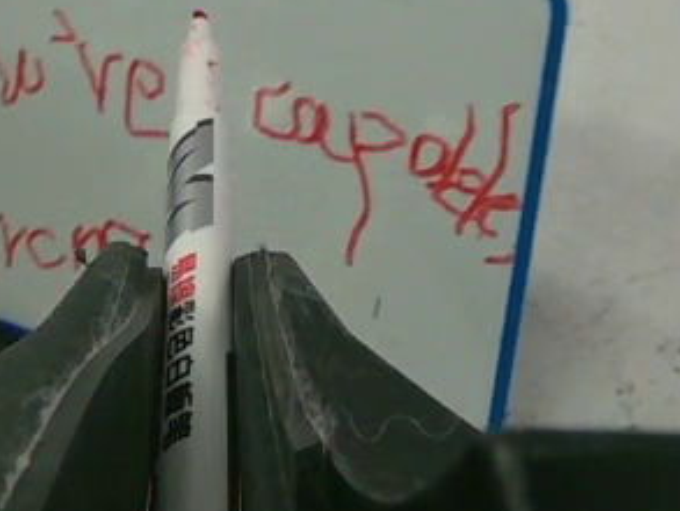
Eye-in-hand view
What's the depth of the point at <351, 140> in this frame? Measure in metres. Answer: 0.38
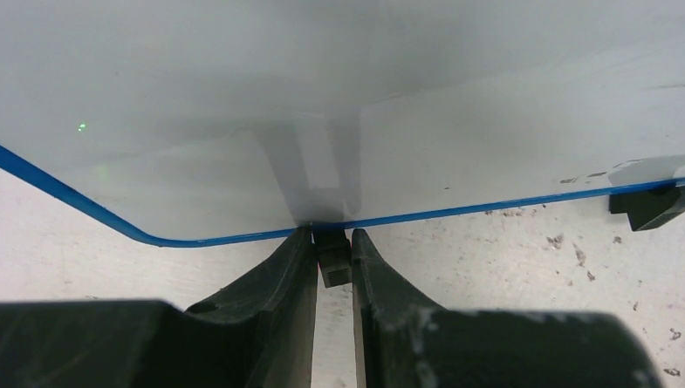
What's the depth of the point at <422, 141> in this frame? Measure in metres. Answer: 0.11
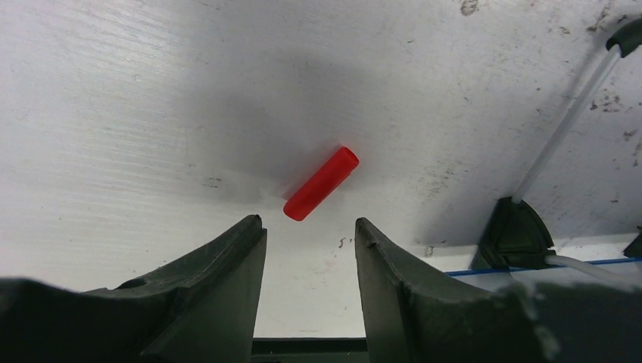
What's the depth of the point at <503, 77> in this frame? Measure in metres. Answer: 0.14
